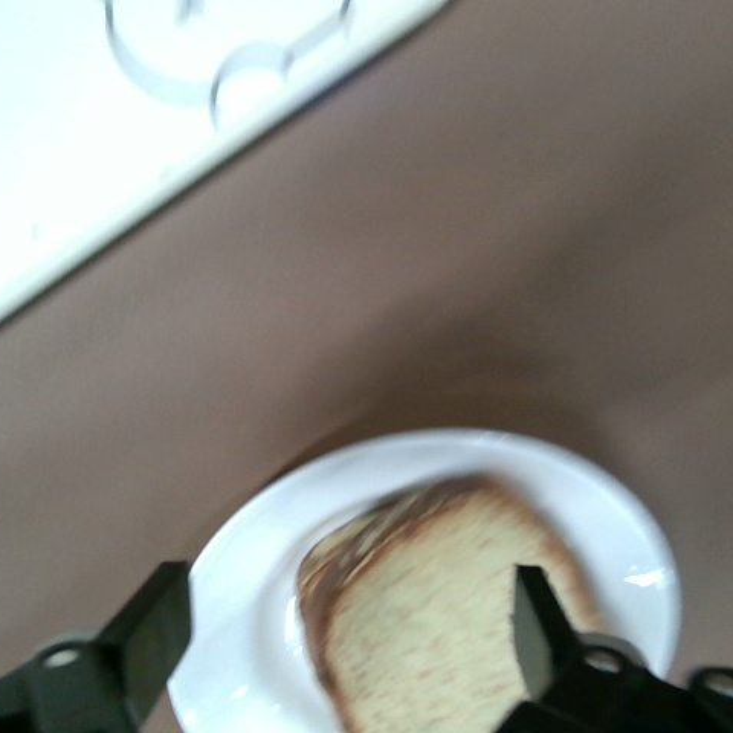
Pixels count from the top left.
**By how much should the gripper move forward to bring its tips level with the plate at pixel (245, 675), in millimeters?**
96 millimeters

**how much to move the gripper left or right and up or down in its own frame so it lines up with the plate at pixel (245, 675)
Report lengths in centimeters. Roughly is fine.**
6 centimeters left and 9 centimeters down

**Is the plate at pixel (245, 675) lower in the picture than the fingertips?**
yes

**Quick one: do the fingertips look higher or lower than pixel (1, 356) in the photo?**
lower

